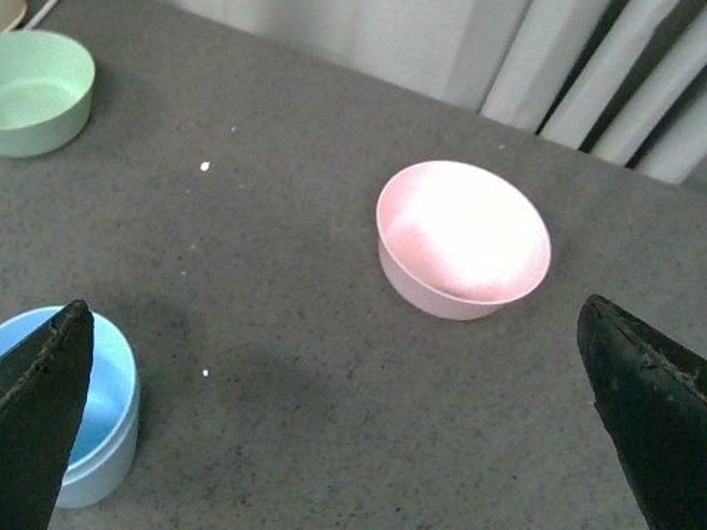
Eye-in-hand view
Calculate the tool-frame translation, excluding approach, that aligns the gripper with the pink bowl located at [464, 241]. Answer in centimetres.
12.7 cm right, 19.3 cm down

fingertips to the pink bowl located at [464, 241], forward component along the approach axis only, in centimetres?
~28.9 cm

